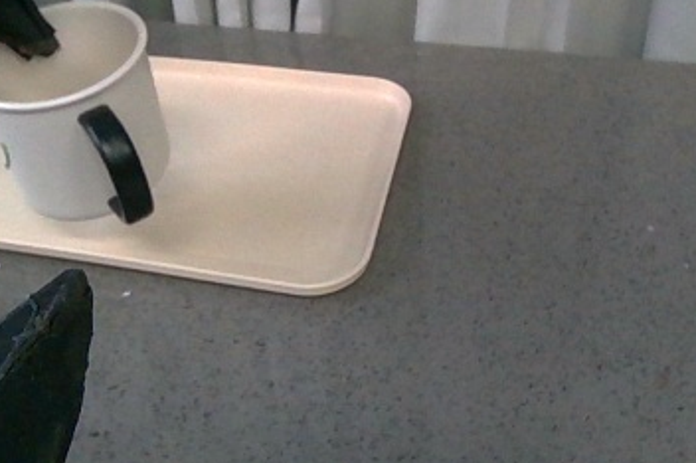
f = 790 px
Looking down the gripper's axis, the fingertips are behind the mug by 10.9 in.
